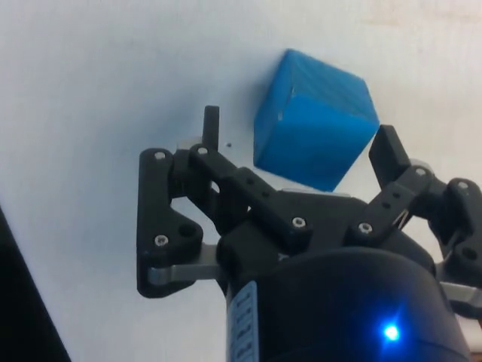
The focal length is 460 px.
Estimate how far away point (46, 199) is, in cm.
33.4
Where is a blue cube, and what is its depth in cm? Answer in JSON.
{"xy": [315, 121], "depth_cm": 22.5}
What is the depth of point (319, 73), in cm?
24.5
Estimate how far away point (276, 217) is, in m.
0.140
